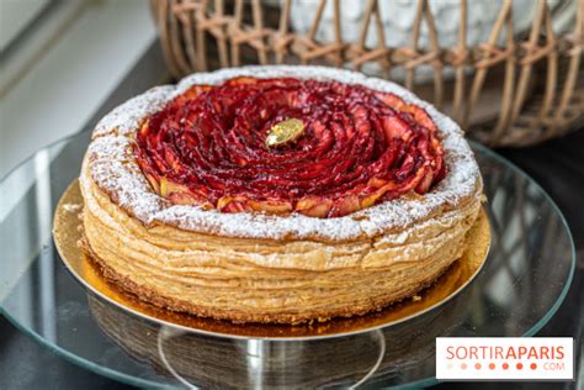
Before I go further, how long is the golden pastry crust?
19.8 cm
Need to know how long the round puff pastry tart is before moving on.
21.0 cm
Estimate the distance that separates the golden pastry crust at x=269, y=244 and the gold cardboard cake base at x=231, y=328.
5.0 cm
